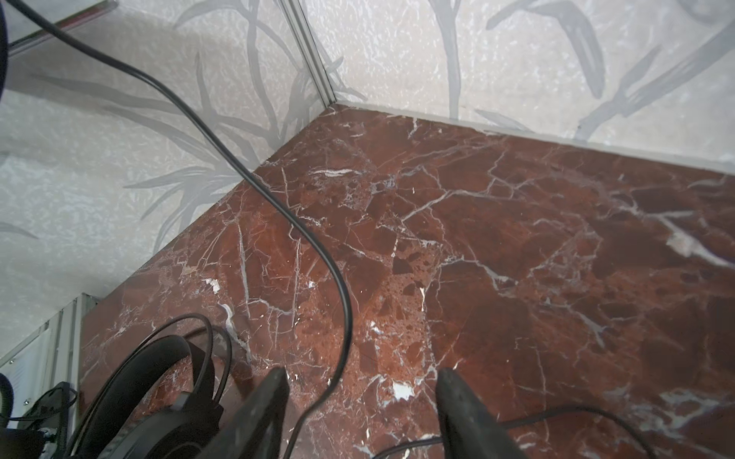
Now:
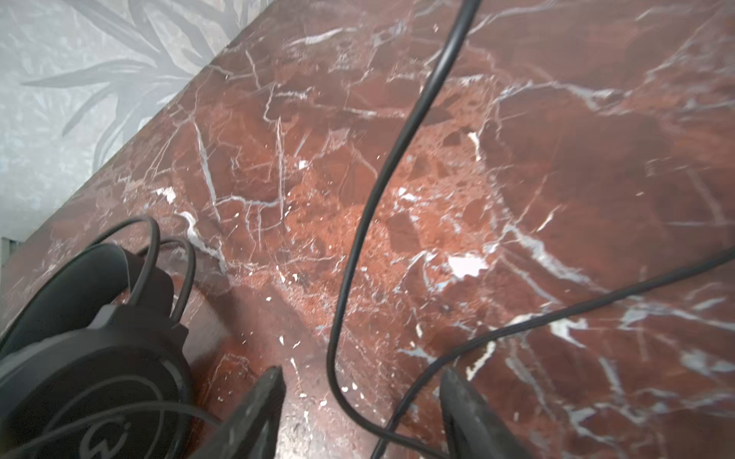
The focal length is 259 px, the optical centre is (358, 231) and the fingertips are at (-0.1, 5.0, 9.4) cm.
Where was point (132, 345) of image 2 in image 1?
[193, 422]
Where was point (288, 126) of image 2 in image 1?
[305, 248]
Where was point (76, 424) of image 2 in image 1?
out of view
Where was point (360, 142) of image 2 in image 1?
[351, 275]
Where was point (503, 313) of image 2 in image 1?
[418, 430]
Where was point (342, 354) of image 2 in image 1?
[319, 442]
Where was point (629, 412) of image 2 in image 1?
out of view
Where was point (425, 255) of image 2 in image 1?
[379, 378]
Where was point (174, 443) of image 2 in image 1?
out of view
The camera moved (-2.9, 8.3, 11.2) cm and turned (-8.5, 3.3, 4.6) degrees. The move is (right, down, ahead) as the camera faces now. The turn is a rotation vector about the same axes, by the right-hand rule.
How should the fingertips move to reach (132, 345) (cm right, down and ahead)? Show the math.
In image 1: (193, 422)
Lens distortion: small
With the camera's turn undone = (193, 422) rotated by (8.5, -3.3, -4.6) degrees = (202, 385)
Disparity in x = 202 - 132 = 70 px
Pixels from centre = 202 - 358 = -156 px
Depth = (focal length · move right - pixels from centre · move ahead) / disparity = (259 · (-2.9) - (-156) · 11.2) / 70 = (-751.1 - (-1747.2)) / 70 = 996.1 / 70 = 14.2 cm
Right of the camera ≈ -12.4 cm
Down from the camera ≈ 5.9 cm
From the fingertips = (right, down, depth) - fingertips = (-12.4, 5.9, 14.2) - (-0.1, 5.0, 9.4) = (-12.3, 0.9, 4.8) cm
Between the fingers? no
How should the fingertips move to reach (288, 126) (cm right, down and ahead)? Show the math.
In image 1: (305, 248)
Lens distortion: small, but non-square pixels can throw off triangulation
Estimated depth ≈ 29.3 cm
Right of the camera ≈ -7.9 cm
Down from the camera ≈ -11.1 cm
From the fingertips = (right, down, depth) - fingertips = (-7.9, -11.1, 29.3) - (-0.1, 5.0, 9.4) = (-7.8, -16.1, 19.9) cm
Between the fingers? no
